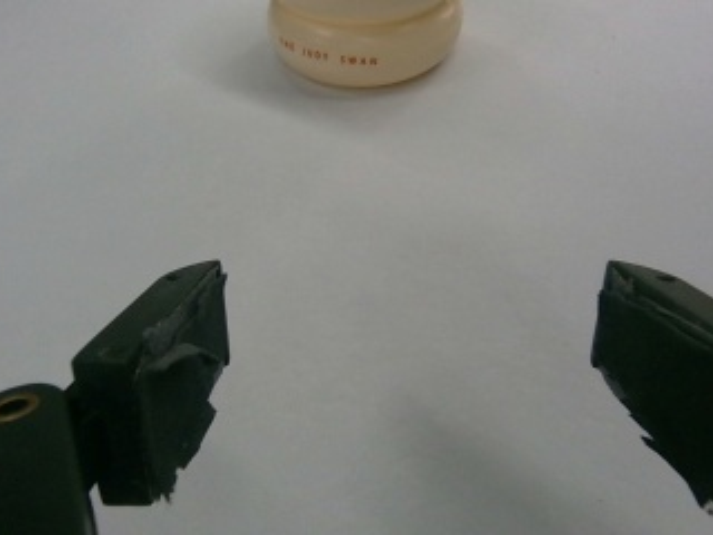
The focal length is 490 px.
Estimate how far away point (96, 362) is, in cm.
6.5
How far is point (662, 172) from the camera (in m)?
0.206
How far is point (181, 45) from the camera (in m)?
0.288
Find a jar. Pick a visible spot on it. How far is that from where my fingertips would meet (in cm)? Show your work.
Where the fingertips would meet: pixel (402, 295), depth ≈ 11.2 cm
Jar: pixel (366, 39), depth ≈ 22.0 cm
Forward = object depth - fingertip depth = 22.0 - 11.2 = 10.8 cm
Right of the fingertips ≈ -0.8 cm
Down from the fingertips ≈ -11.1 cm
Total distance = sqrt(forward^2 + right^2 + down^2) = sqrt(10.8^2 + (-0.8)^2 + (-11.1)^2) = 15.5 cm
